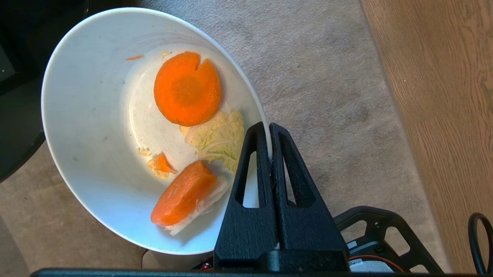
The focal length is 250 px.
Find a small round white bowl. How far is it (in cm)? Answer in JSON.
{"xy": [103, 119], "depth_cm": 15.0}
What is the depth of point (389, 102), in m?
0.72
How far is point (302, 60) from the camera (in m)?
0.73
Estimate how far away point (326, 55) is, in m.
0.72
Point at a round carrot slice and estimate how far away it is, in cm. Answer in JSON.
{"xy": [187, 85], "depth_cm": 14.2}
